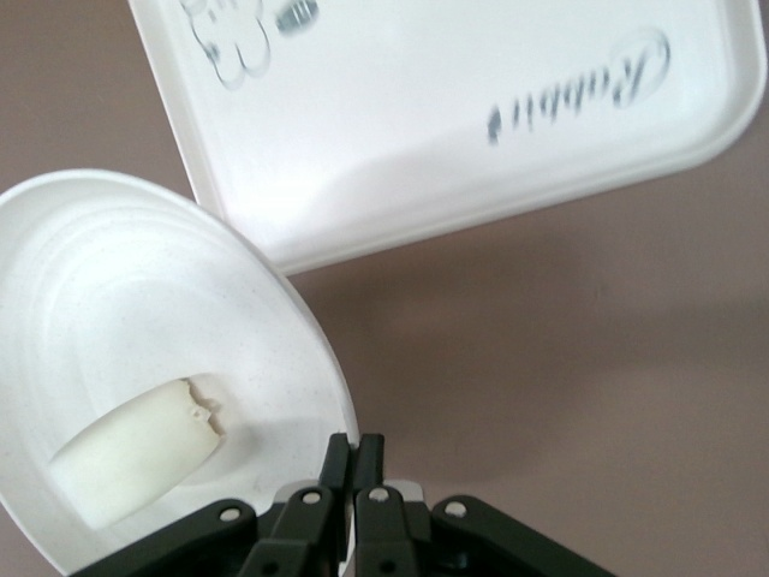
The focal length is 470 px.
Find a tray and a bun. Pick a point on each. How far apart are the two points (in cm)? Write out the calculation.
Tray: at (445, 134), depth: about 25.1 cm
Bun: at (136, 448), depth: about 16.7 cm
Difference in the image plane: about 18.7 cm
Depth difference = 25.1 - 16.7 = 8.4 cm
Total distance = sqrt(difference in the image plane^2 + depth difference^2) = sqrt(18.7^2 + 8.4^2) = 20.5 cm
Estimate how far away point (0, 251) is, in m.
0.17
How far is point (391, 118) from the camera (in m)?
0.26
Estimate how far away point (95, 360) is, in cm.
19.2
